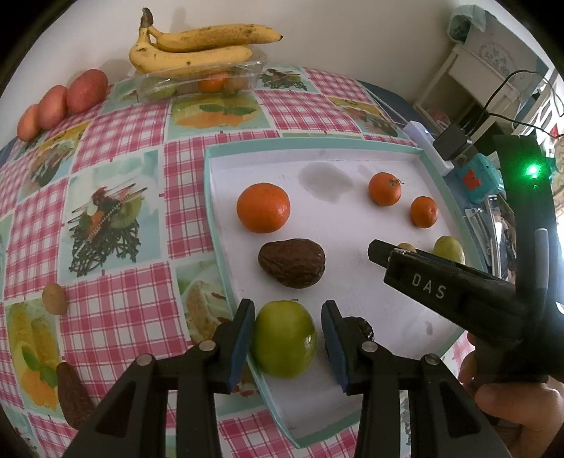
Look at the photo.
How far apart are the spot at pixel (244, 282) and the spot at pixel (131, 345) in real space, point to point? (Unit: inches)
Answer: 3.9in
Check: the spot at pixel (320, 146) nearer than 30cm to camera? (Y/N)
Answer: Y
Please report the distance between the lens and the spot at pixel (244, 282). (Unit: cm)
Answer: 15.1cm
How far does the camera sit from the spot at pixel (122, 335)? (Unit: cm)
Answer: 11.4cm
